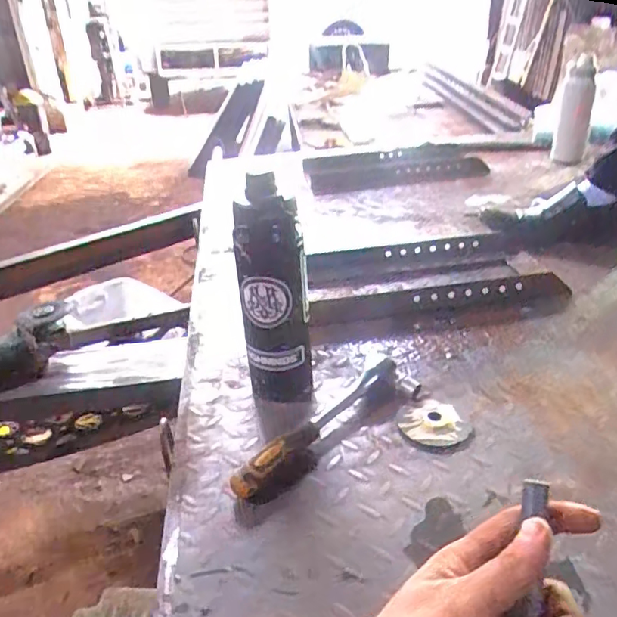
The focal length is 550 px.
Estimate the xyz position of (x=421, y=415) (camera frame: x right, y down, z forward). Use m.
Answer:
(0.127, 0.120, 0.613)

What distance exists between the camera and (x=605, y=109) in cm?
221.4

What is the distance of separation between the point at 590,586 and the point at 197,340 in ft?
1.799

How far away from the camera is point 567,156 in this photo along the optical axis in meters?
1.509

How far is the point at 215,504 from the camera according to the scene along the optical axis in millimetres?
522

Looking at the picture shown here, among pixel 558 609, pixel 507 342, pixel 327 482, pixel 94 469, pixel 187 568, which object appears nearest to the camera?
pixel 558 609

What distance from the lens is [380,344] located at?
29.37 inches

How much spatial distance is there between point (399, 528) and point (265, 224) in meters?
0.310

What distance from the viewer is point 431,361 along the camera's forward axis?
713mm

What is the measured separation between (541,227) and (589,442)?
1.740ft

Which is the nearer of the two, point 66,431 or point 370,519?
point 370,519

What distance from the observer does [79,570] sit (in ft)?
5.456

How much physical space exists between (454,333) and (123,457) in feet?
5.372

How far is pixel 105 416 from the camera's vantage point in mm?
1499

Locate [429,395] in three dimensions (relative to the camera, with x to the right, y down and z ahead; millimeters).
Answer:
(143, 103, 645)

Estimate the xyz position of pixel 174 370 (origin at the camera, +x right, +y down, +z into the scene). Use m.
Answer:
(-0.213, 0.099, 0.870)

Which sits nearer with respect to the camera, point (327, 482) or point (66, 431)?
point (327, 482)

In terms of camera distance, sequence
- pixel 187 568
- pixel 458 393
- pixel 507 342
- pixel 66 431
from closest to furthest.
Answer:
1. pixel 187 568
2. pixel 458 393
3. pixel 507 342
4. pixel 66 431

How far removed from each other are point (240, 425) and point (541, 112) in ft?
4.788

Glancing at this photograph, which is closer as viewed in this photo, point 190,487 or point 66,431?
point 190,487

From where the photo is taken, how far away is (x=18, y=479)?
1.892 m

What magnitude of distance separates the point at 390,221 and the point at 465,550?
3.046ft

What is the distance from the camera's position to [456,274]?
0.955m
